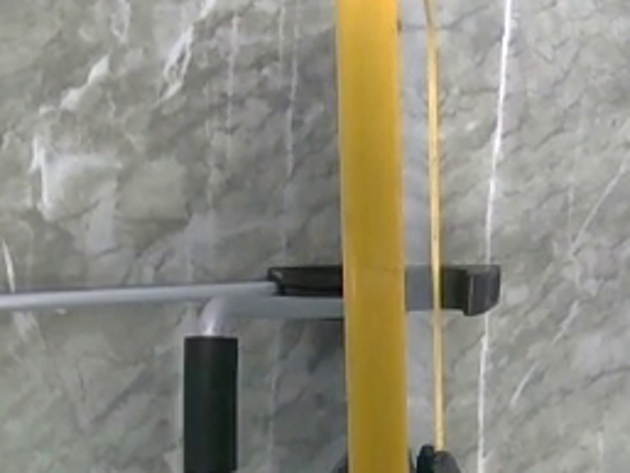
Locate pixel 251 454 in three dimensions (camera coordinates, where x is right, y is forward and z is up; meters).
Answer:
(-0.020, 0.297, -0.068)

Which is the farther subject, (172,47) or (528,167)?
(528,167)

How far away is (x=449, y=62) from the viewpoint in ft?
1.061

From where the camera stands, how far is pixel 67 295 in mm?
278

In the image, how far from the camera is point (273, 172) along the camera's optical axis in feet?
0.986

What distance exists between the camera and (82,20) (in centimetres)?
28.1

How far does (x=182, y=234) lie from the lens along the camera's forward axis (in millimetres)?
290

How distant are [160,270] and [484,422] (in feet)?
0.406

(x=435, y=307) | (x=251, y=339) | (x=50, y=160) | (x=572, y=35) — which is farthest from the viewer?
(x=572, y=35)

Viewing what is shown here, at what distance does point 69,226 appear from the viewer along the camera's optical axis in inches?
10.97

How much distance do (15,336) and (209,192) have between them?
0.068 meters

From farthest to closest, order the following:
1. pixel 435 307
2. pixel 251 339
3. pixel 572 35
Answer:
pixel 572 35
pixel 435 307
pixel 251 339

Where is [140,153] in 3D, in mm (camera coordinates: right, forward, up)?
(-48, 286, 23)

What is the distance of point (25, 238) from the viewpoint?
10.80 inches

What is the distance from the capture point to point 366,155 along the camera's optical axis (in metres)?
0.092

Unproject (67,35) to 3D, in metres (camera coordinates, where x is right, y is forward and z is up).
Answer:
(-0.066, 0.279, 0.054)

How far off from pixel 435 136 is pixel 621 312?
101 mm

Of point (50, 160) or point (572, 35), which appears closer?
point (50, 160)

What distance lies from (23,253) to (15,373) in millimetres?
33

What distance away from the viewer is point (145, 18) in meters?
0.287

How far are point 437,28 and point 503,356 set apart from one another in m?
0.113

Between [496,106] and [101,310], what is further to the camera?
[496,106]

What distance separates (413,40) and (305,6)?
37 millimetres
